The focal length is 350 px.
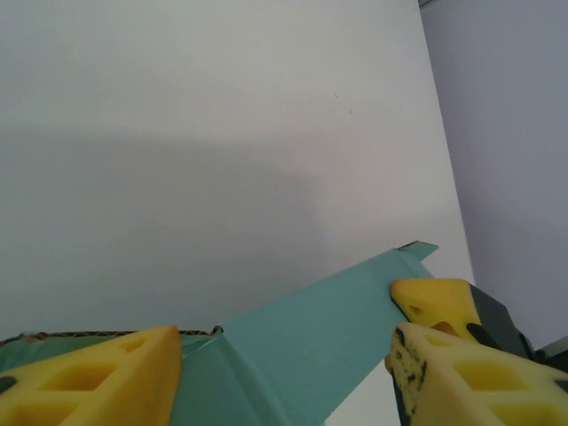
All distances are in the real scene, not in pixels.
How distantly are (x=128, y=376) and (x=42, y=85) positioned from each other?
0.616ft

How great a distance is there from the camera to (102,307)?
0.195 m

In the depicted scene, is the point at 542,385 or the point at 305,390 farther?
the point at 305,390

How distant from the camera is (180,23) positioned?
0.844 feet

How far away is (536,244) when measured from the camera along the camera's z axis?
58.2cm

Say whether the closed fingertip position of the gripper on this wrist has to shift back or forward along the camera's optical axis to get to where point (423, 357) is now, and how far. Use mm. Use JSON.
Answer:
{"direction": "back", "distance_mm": 22}

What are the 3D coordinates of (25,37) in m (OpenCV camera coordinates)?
(-0.137, -0.094, 0.185)

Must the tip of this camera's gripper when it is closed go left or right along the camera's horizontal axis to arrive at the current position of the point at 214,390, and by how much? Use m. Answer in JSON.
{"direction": "left", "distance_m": 0.021}

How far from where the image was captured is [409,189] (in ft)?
1.615

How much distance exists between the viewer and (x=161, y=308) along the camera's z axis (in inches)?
8.59

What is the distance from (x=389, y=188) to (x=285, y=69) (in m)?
0.207

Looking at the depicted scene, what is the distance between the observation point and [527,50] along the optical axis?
1.816 ft

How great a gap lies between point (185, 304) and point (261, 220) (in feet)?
0.303

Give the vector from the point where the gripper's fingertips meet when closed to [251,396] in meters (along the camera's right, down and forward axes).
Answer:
(-0.011, 0.021, 0.011)

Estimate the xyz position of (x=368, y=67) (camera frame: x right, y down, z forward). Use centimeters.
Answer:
(11.6, -19.2, 45.6)

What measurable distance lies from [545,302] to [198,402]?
0.688 metres

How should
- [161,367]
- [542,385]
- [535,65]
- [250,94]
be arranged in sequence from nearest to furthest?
[542,385] < [161,367] < [250,94] < [535,65]

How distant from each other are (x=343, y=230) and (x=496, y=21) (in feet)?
1.639

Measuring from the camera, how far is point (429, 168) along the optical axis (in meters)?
0.556

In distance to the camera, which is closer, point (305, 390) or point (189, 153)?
point (305, 390)

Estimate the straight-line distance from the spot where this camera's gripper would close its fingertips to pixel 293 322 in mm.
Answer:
43

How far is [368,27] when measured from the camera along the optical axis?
0.471 m

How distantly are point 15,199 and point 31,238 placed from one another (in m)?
0.021

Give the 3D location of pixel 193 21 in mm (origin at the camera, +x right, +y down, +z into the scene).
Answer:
(-67, -147, 265)

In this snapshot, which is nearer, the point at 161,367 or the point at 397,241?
the point at 161,367

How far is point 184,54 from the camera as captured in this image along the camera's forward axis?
0.255 m

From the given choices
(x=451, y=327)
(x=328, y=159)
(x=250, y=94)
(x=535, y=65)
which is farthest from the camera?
(x=535, y=65)
